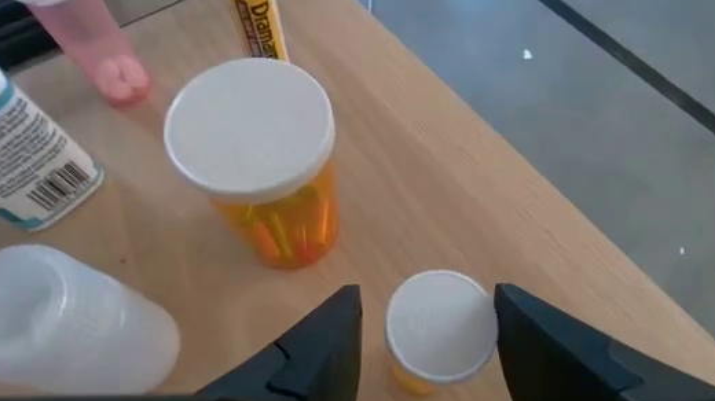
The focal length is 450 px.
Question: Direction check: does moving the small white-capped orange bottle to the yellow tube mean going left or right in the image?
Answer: Left

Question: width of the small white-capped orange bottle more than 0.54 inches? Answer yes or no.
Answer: Yes

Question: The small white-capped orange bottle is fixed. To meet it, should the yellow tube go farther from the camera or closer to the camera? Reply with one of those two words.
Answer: Closer

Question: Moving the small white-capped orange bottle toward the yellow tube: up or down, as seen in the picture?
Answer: Up

